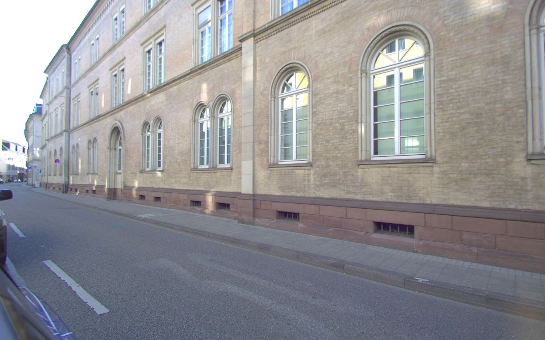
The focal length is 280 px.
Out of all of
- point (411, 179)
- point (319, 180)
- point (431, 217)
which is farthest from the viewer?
point (319, 180)

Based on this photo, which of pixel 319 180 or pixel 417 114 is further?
pixel 319 180

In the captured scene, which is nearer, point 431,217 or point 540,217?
point 540,217

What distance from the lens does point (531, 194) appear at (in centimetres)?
446

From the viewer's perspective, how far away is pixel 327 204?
6952 millimetres

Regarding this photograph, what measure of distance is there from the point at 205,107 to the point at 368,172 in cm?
769

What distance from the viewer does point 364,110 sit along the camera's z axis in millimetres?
6415

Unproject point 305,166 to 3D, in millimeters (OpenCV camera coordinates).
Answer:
(989, -77, 7474)

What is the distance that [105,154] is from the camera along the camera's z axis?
20.0 metres

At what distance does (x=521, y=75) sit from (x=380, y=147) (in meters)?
2.80

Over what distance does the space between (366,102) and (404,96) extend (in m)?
0.88

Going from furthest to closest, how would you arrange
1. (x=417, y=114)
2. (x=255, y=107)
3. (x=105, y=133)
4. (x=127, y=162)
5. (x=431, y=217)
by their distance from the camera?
(x=105, y=133)
(x=127, y=162)
(x=255, y=107)
(x=417, y=114)
(x=431, y=217)

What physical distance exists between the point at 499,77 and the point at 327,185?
3.82 m

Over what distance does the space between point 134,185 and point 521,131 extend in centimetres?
1673

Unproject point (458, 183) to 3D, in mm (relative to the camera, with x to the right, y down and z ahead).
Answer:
(3443, 251, 5123)

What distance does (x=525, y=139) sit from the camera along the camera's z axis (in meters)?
4.55

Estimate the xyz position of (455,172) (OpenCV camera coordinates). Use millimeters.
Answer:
(3422, 60, 5169)

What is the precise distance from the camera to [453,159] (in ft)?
17.1

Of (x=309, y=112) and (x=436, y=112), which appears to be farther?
(x=309, y=112)

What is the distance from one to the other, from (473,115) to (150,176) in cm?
1385

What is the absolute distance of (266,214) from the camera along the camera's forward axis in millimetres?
8354

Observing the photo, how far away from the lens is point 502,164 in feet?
15.5

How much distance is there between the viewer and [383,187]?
6.09 metres
